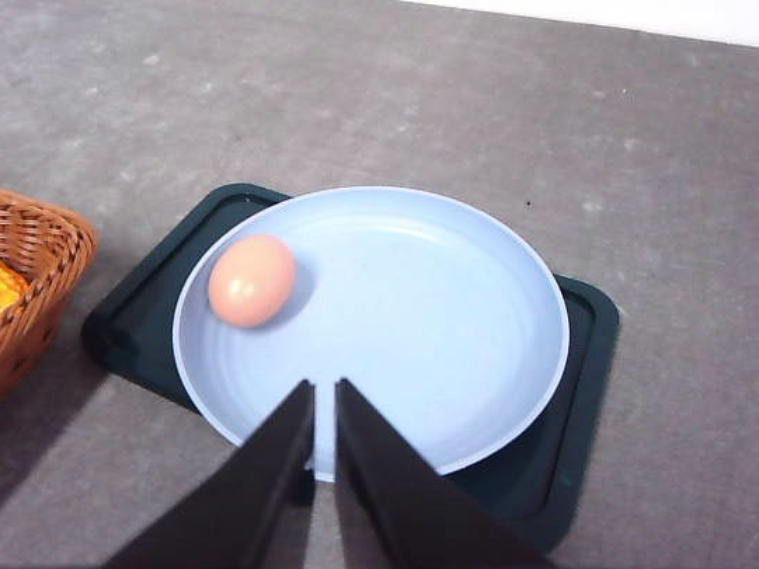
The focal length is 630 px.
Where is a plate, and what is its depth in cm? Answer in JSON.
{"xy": [420, 302], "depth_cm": 35.8}
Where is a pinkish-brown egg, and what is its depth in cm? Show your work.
Pixel: (251, 278)
Opposite edges: (217, 315), (285, 246)
Apparent size = √((285 - 217)² + (315 - 246)²) = 97 px
Real size ≈ 5.2 cm
Depth = focal length · real size / apparent size = 630 · 5.2 / 97 = 33.8 cm
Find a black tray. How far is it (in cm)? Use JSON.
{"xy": [526, 484], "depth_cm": 28.3}
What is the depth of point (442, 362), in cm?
32.8
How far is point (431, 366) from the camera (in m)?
0.327
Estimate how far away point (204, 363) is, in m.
0.322
